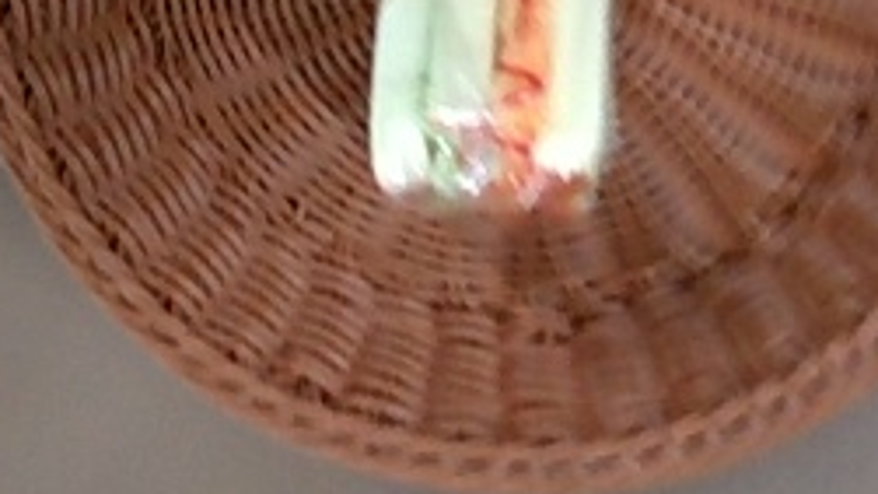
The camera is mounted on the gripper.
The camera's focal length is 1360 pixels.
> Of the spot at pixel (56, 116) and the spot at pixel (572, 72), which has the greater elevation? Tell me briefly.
It's the spot at pixel (572, 72).
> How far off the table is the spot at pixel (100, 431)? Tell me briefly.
Its height is 0.0 inches.
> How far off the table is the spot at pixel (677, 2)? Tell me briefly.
It's 0.9 inches up.
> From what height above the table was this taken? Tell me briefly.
The camera is at 15.5 inches.
